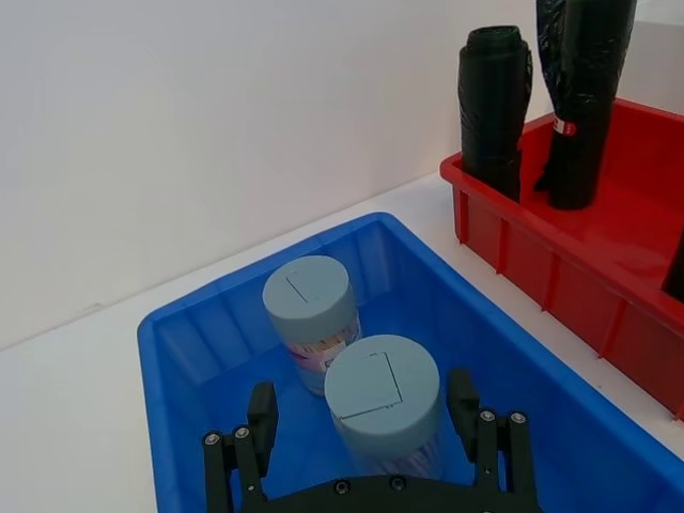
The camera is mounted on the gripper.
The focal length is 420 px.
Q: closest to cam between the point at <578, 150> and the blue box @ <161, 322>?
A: The blue box @ <161, 322>.
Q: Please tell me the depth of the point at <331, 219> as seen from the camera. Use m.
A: 0.41 metres.
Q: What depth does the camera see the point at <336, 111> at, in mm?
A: 366 millimetres.
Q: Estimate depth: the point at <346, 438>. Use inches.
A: 7 inches.
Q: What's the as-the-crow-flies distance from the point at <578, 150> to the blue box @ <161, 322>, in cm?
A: 33 centimetres.
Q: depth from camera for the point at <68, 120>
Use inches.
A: 11 inches.
